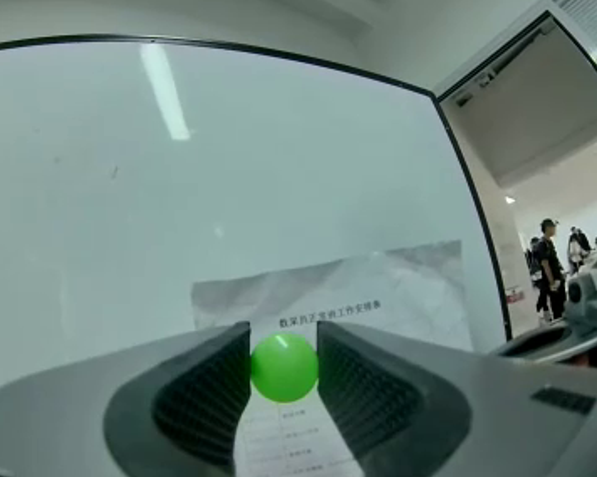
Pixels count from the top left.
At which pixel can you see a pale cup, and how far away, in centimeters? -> I don't see the pale cup anywhere in the frame.
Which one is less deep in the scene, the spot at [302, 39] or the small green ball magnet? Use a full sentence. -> When the spot at [302, 39] and the small green ball magnet are compared by distance to the camera, the closer is the small green ball magnet.
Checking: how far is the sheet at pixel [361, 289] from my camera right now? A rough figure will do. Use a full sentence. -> From where the picture was taken, the sheet at pixel [361, 289] is about 19 centimeters away.
